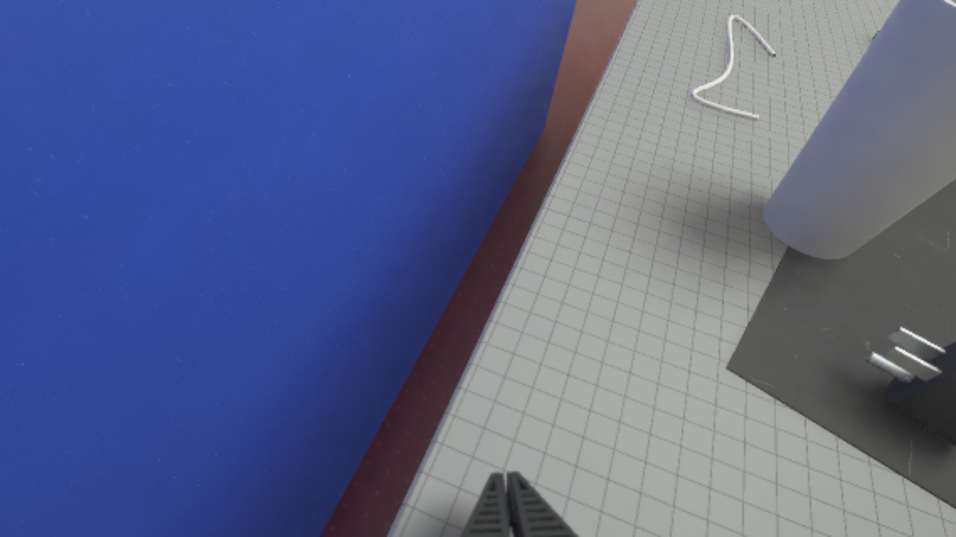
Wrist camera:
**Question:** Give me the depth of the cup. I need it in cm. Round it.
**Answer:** 18 centimetres

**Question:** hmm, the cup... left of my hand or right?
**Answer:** right

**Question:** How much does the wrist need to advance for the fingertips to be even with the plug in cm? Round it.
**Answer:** 3 centimetres

